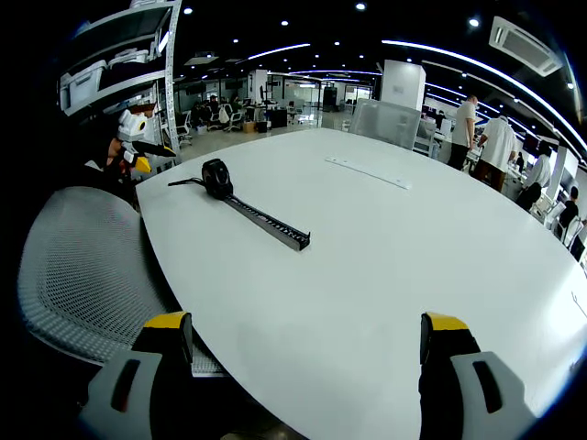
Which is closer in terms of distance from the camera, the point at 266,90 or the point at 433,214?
the point at 433,214

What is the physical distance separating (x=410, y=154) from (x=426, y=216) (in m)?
0.66

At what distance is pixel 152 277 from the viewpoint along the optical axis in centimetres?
25.3

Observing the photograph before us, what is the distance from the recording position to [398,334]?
0.630ft

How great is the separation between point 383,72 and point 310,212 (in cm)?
559.0

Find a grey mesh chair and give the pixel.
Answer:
[78,276]

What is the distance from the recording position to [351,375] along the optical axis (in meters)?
0.16

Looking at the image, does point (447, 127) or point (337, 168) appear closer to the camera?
point (337, 168)

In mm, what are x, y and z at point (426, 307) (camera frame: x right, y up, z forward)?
(178, -117, 217)

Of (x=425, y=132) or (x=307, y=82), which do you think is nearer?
(x=425, y=132)

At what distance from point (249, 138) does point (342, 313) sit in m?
4.30

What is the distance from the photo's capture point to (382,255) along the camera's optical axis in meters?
0.30

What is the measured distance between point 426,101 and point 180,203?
23.263ft

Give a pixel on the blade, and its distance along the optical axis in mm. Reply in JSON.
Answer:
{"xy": [268, 223], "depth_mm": 342}

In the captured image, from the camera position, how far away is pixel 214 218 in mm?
368

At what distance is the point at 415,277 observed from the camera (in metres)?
0.26

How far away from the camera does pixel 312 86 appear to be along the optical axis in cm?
539.1

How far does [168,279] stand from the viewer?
243mm

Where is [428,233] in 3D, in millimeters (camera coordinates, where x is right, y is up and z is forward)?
(273, -17, 351)
